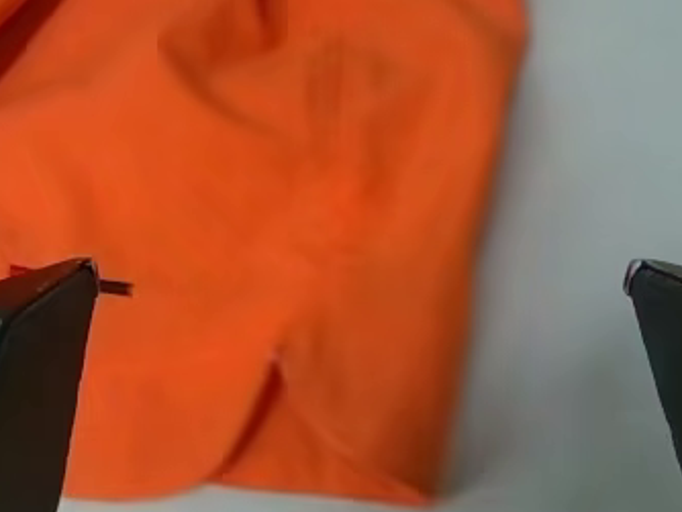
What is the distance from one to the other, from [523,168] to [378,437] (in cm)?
6.0

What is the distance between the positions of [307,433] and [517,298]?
49mm

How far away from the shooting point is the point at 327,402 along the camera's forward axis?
0.492 ft

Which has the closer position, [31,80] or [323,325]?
[323,325]

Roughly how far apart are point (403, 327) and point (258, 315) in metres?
0.034

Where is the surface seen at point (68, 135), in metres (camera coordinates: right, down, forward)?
(-0.069, -0.030, 0.198)

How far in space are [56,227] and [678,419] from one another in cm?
15.3

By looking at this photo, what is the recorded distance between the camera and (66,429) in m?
0.090

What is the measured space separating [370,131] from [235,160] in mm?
31

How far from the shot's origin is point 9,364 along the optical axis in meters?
0.069

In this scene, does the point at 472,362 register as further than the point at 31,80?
No

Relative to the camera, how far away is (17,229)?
0.668ft

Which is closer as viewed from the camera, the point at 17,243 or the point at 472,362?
the point at 472,362

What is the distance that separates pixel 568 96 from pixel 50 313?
0.118 m

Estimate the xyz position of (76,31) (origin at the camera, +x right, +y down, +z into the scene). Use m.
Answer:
(-0.076, -0.065, 0.226)

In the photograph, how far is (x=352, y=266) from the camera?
164mm

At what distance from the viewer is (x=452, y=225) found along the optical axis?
0.519 ft

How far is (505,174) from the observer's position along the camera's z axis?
0.534 ft

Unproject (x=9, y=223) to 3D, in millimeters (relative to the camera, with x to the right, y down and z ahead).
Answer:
(-87, -9, 206)

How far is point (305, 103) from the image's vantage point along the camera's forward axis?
182mm

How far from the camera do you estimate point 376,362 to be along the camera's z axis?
0.151 metres
